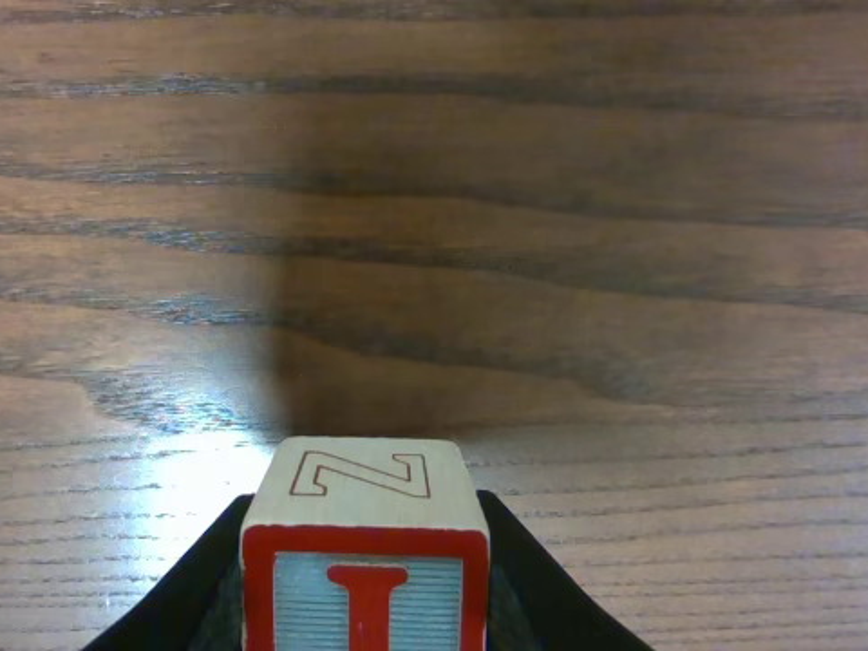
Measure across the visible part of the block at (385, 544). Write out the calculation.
Real span ≈ 3.0 cm
Edge pixels: (241, 544), (487, 544)
Span in pixels = 487 − 241 = 246 px
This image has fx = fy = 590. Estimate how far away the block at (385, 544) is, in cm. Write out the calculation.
Depth = focal length × real span ÷ span in pixels = 590 × 3.0 ÷ 246 = 7.2 cm
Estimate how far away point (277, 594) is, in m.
0.072
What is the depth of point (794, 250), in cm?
10.5
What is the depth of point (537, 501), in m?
0.115
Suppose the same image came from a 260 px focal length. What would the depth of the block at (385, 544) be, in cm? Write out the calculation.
Depth = focal length × real span ÷ span in pixels = 260 × 3.0 ÷ 246 = 3.2 cm
